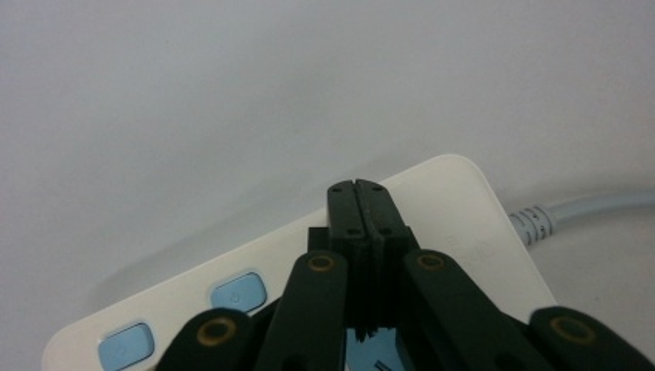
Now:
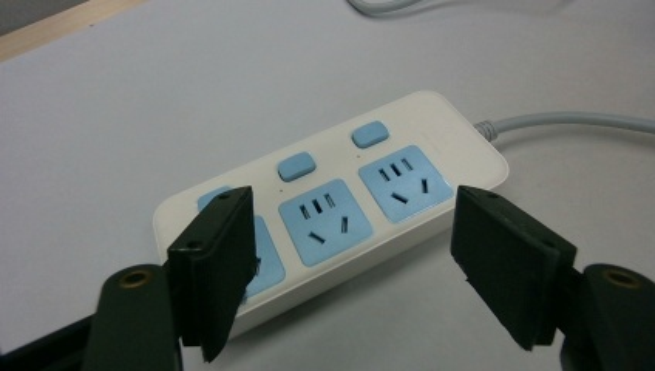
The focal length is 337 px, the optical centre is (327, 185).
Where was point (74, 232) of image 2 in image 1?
out of view
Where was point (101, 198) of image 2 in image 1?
out of view
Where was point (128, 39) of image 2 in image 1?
out of view
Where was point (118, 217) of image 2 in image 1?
[24, 298]
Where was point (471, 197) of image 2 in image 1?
on the gripper
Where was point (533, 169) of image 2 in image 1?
[593, 265]
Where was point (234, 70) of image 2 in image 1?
[164, 48]
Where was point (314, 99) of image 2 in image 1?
[282, 113]
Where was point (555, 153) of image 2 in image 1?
[633, 240]
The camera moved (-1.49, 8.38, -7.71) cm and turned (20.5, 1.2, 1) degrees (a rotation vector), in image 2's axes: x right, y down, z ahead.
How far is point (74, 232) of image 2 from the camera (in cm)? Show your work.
Same point in image 1: out of view, so can't triangulate
Estimated depth ≈ 19.4 cm
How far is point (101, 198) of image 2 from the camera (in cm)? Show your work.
Same point in image 1: out of view, so can't triangulate
Estimated depth ≈ 20.5 cm
